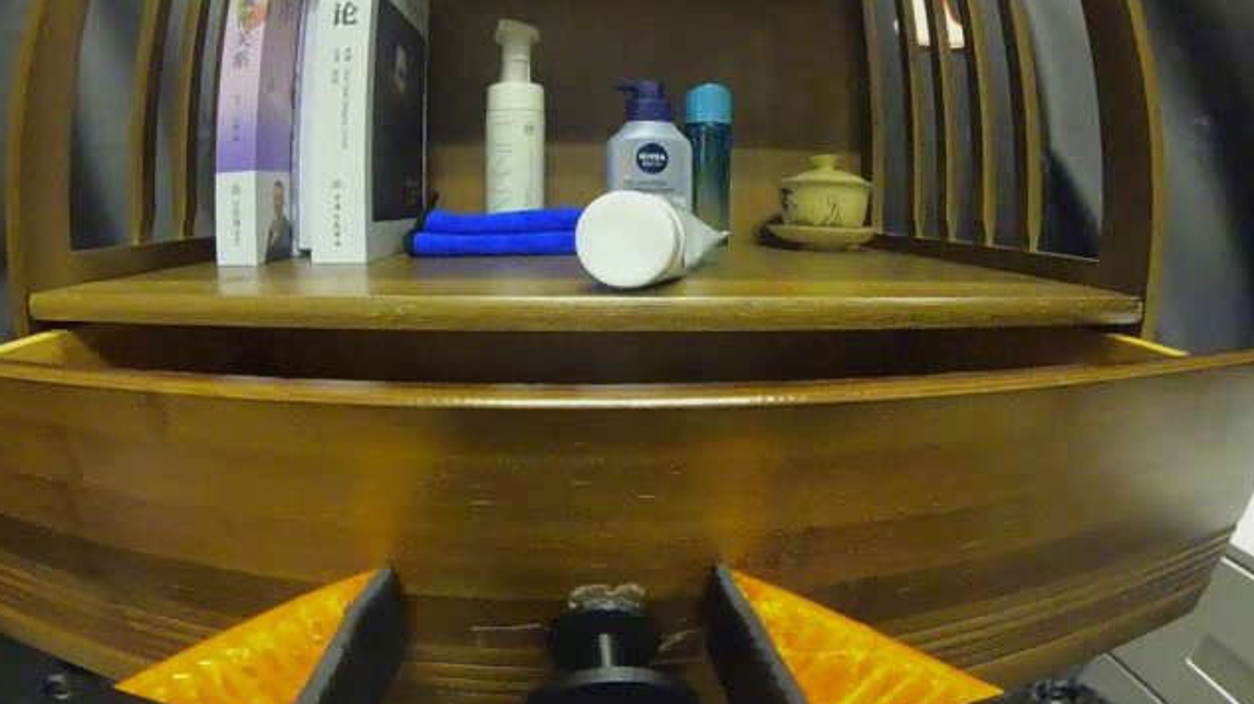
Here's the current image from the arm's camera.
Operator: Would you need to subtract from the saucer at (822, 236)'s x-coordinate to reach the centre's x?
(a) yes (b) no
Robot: a
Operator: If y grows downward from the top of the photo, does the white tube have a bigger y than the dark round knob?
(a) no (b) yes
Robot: a
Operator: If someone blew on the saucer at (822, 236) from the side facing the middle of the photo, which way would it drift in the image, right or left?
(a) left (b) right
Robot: b
